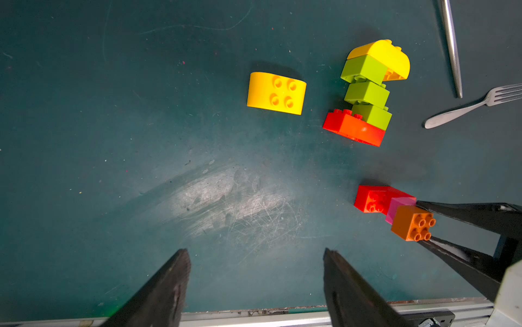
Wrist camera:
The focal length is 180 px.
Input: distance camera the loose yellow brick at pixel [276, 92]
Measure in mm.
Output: Its depth is about 183 mm.
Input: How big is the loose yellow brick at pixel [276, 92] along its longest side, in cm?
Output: 5.9 cm end to end.
